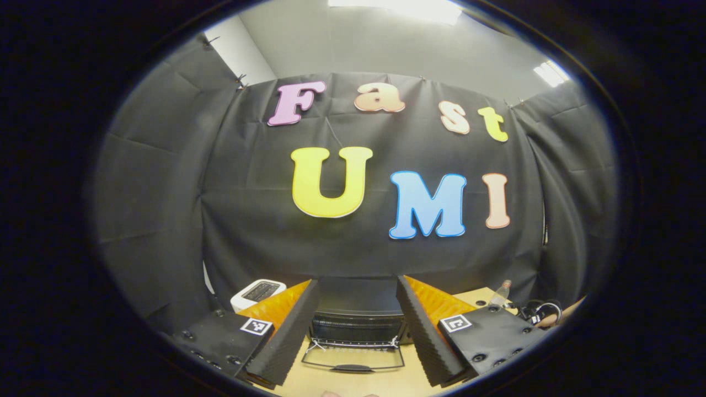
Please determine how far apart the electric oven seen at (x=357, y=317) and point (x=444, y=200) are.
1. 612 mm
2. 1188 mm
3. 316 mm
1
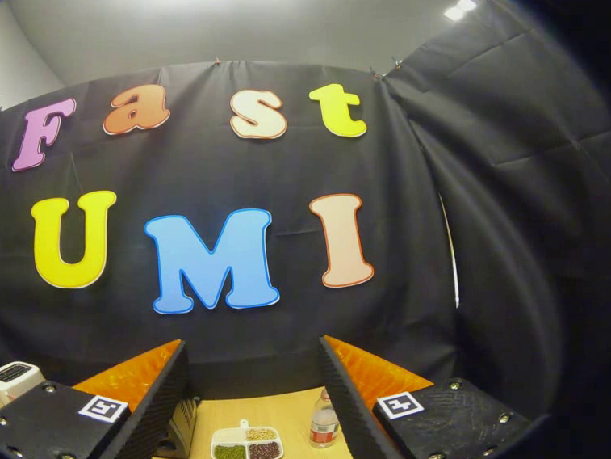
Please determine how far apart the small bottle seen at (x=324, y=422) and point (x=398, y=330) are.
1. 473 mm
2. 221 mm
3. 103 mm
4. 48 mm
1
